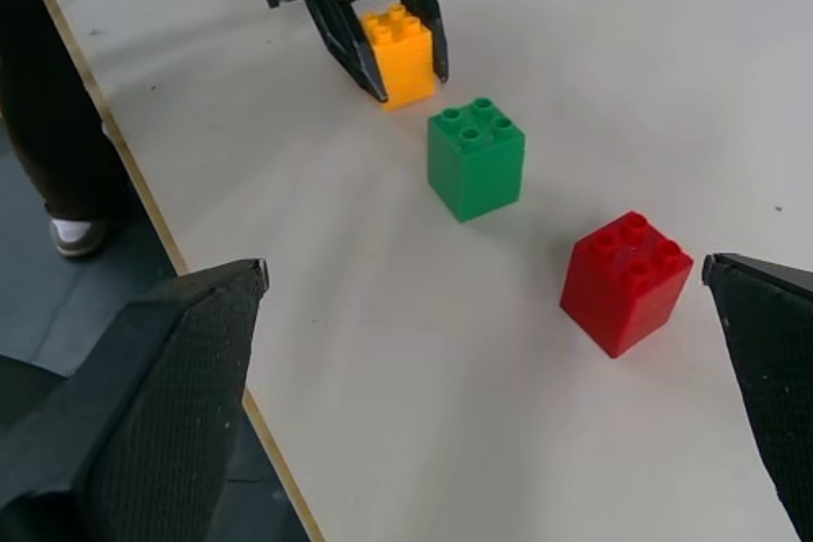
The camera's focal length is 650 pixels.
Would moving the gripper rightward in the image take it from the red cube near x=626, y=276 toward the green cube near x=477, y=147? No.
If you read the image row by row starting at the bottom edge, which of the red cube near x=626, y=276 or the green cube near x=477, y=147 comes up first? The red cube.
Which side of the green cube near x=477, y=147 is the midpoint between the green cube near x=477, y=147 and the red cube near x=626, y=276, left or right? Right.
